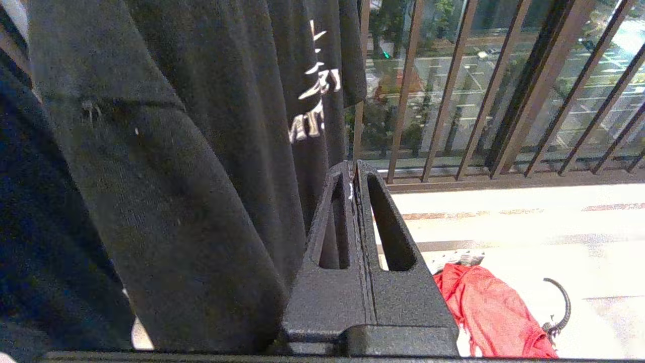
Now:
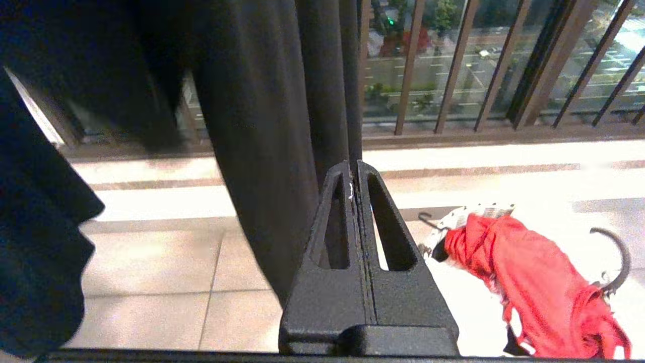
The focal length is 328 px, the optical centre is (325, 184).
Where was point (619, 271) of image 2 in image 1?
[563, 315]
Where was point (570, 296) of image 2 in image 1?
[522, 337]
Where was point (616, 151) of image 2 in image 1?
[579, 193]
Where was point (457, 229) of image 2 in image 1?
[436, 275]
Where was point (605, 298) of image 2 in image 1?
[552, 337]
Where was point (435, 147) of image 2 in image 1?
[422, 191]
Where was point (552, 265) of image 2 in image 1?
[509, 311]
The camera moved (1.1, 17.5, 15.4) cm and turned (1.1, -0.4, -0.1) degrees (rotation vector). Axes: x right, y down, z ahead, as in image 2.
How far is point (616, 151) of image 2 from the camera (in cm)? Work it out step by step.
Match in image 1: (579, 193)
Lens distortion: small
With the camera's turn undone = (579, 193) rotated by (-1.1, 0.4, 0.1) degrees = (583, 200)
Shift in y = 200 − 151 = 49 px
Pixels from centre = 200 − 184 = 16 px
Depth = (focal length × move down − pixels from centre × move ahead) / shift = (328 × 17.5 − 16 × 15.4) / 49 = (5740 − 246.4) / 49 = 5493.6 / 49 = 112.1 cm
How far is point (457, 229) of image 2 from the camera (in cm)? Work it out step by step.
Match in image 1: (436, 275)
Lens distortion: small
With the camera's turn undone = (436, 275) rotated by (-1.1, 0.4, 0.1) degrees = (439, 282)
Shift in y = 282 − 229 = 53 px
Pixels from centre = 282 − 184 = 98 px
Depth = (focal length × move down − pixels from centre × move ahead) / shift = (328 × 17.5 − 98 × 15.4) / 53 = (5740 − 1509.2) / 53 = 4230.8 / 53 = 79.8 cm
